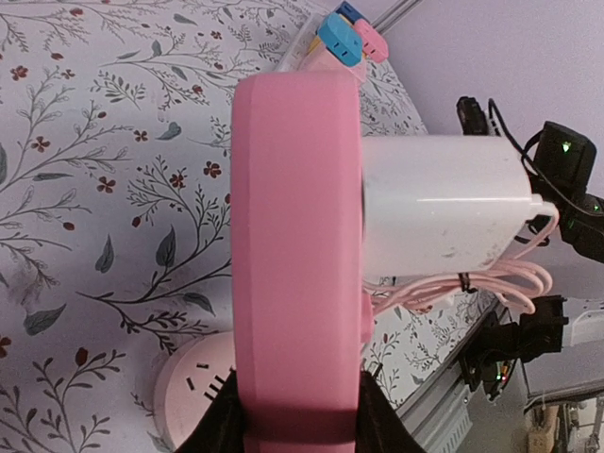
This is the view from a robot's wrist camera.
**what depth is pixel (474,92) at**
Looks like 0.604 metres.

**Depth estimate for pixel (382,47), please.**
0.381 metres.

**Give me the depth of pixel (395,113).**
I'd estimate 0.573 metres.

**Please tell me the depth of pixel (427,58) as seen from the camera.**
Close to 0.676 metres.

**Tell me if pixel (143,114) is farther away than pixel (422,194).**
yes

